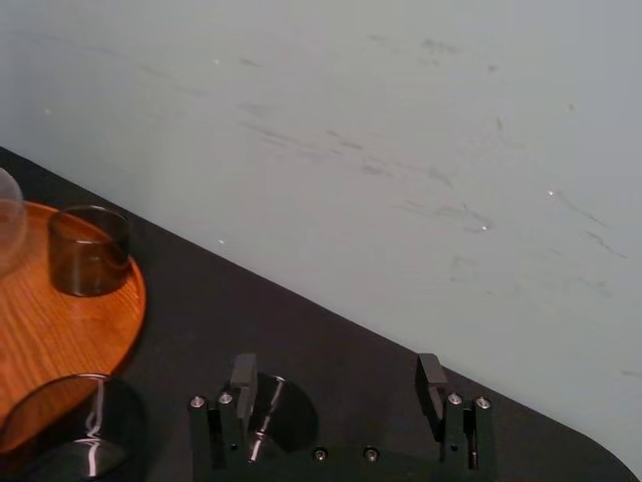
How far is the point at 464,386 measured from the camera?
1.326ft

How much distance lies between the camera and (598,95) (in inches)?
12.45

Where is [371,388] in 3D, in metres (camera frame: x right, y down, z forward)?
(0.045, 0.130, 0.364)

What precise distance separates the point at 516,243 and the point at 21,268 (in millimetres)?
460

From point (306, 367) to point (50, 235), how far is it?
0.247 meters

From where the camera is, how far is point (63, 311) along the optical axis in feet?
1.077

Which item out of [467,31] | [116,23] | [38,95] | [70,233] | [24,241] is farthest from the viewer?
[38,95]

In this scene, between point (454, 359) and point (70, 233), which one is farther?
point (454, 359)

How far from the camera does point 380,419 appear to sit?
1.096ft

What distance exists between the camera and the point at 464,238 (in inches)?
15.29

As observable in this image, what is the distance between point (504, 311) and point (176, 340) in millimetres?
316

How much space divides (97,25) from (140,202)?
0.210m

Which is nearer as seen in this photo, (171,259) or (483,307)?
(483,307)

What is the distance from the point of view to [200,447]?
138mm

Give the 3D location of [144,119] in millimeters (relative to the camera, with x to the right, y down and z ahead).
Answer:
(-215, -153, 473)

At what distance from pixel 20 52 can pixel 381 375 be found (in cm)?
59.9

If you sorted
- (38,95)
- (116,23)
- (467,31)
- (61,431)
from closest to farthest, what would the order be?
(61,431) < (467,31) < (116,23) < (38,95)

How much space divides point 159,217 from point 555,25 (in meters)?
0.465

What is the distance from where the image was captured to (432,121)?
0.364 m

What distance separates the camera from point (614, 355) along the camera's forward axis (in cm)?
37.5

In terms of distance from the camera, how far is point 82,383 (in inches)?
8.81

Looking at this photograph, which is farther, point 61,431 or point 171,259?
point 171,259

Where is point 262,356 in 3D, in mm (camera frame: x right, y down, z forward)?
(-55, 99, 356)
